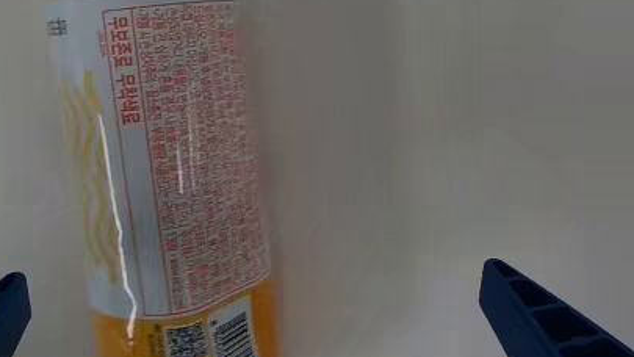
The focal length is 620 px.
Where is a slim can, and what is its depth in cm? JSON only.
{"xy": [172, 215], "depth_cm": 15.2}
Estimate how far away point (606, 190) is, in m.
0.18
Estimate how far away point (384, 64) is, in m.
0.18
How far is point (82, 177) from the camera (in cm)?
15.6
